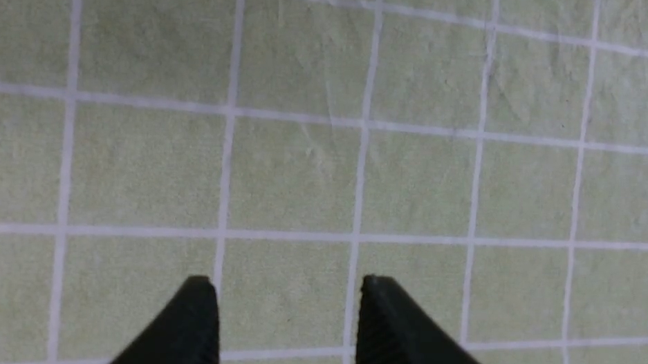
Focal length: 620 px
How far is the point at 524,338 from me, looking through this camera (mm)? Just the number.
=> 248
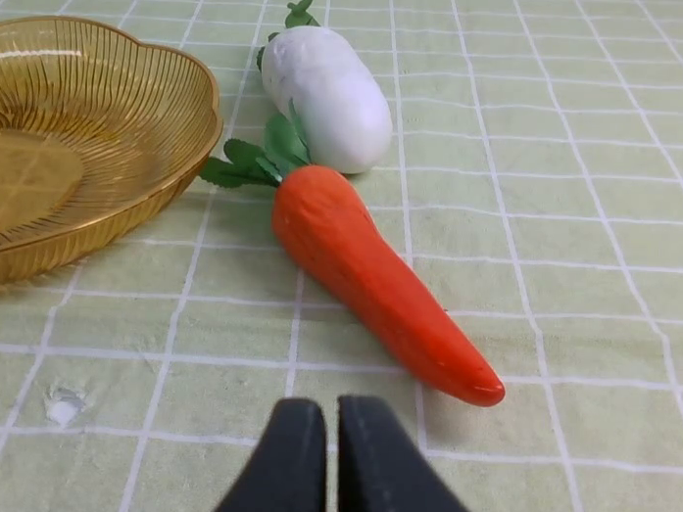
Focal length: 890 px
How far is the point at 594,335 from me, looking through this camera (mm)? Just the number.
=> 367
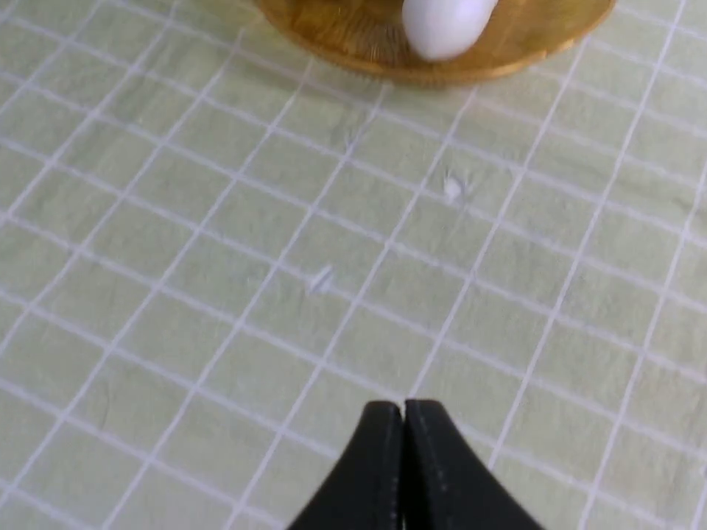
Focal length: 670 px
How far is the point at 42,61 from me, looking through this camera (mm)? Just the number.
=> 422
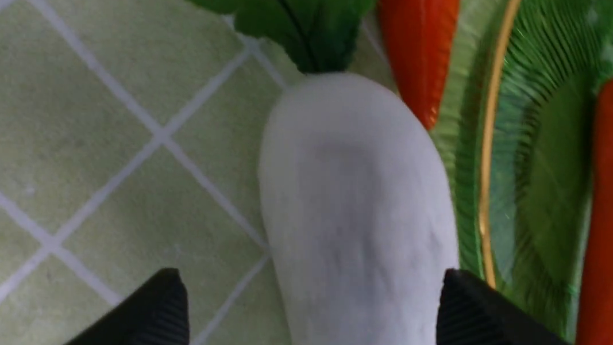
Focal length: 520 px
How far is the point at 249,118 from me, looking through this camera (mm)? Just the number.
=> 158
